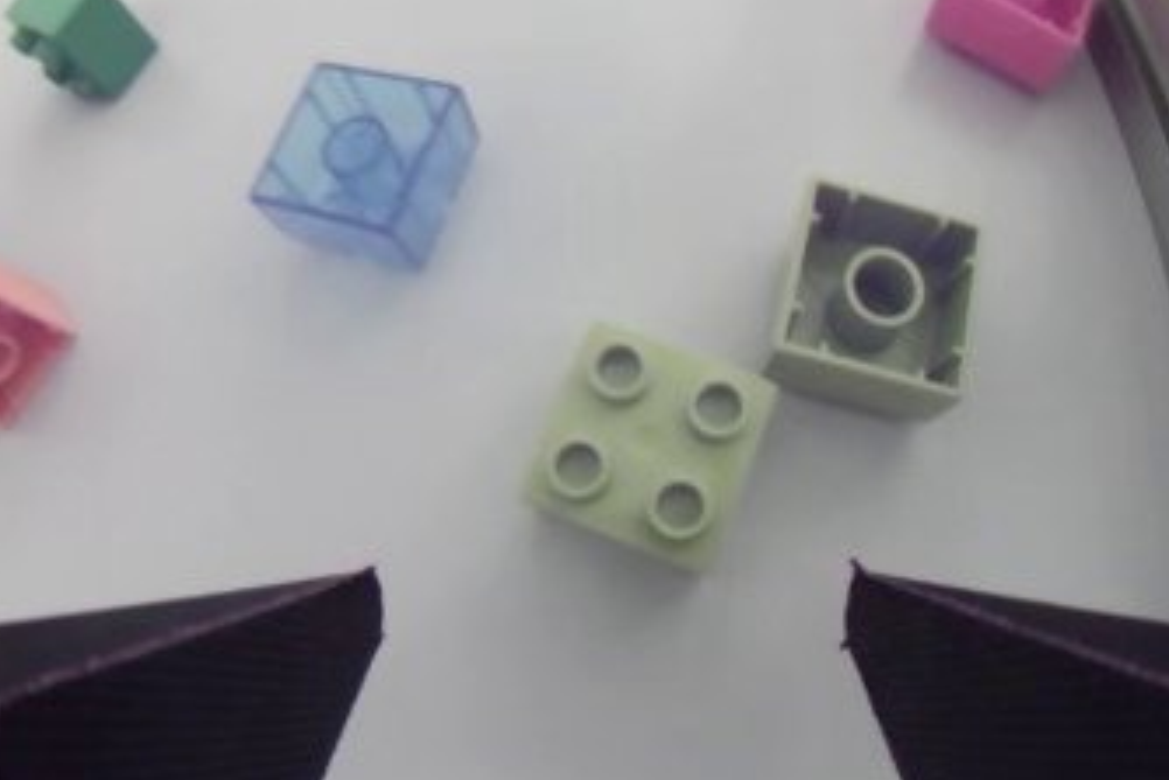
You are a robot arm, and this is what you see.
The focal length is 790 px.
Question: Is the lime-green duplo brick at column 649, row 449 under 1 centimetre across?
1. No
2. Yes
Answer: 1

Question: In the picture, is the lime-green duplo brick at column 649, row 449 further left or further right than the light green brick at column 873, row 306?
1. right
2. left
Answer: 2

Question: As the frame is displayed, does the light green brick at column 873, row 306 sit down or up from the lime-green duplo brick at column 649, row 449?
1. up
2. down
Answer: 1

